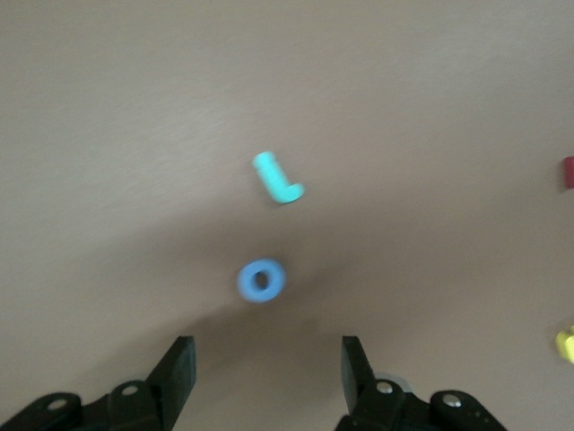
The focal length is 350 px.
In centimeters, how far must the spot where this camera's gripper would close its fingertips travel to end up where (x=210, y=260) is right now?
6.4

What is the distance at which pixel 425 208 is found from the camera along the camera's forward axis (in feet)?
0.741

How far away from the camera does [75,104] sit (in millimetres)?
182

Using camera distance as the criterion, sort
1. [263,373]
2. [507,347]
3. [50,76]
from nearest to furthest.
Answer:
[50,76], [263,373], [507,347]

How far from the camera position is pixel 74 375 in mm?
190

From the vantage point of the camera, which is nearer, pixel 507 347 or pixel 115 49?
pixel 115 49

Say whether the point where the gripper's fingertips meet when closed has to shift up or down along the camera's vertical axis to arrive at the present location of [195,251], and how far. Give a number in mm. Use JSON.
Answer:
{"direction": "up", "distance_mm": 44}

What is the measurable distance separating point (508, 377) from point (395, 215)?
0.484 feet

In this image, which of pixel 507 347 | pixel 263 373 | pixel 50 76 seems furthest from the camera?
pixel 507 347

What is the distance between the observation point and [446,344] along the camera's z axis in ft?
0.770

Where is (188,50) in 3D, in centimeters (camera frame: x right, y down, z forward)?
(-5.6, -9.3, 19.2)

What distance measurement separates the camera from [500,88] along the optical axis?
0.231 meters

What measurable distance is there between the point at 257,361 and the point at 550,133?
25.1cm

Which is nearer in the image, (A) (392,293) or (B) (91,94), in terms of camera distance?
(B) (91,94)

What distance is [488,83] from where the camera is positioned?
22.9cm

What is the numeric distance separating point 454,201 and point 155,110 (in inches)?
7.60

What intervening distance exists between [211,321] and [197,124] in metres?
0.114

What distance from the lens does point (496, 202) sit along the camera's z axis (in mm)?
236

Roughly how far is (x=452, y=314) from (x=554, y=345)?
0.295ft

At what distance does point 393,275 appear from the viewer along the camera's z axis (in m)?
0.224

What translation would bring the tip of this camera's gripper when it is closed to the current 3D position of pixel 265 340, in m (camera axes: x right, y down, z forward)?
(-0.005, 0.011, 0.046)

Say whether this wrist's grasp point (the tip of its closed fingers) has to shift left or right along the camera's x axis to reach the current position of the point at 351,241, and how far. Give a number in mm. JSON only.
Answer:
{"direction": "right", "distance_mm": 49}

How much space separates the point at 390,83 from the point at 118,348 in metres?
0.225

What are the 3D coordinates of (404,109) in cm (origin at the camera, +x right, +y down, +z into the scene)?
(7.3, -7.0, 21.9)

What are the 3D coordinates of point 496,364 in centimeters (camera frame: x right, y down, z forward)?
(14.6, 10.2, 24.4)

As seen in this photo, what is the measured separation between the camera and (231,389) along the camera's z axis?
8.19 inches

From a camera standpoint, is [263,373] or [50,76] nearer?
[50,76]
